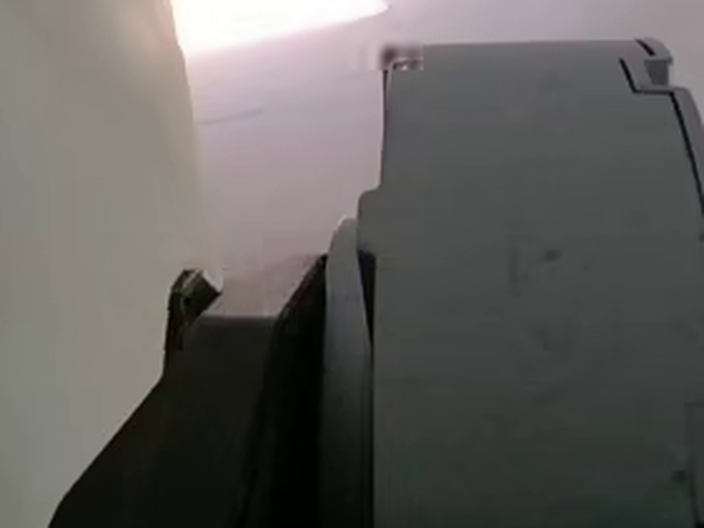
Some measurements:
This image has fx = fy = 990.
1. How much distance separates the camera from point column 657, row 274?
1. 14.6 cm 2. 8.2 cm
2
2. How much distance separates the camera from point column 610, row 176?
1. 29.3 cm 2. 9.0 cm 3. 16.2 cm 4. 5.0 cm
2
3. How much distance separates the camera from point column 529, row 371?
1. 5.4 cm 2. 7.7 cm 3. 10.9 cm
2
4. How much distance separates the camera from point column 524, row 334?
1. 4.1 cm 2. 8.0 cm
2
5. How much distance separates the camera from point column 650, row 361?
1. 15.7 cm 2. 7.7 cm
2
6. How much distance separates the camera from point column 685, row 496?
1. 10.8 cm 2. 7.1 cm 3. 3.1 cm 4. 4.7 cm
2
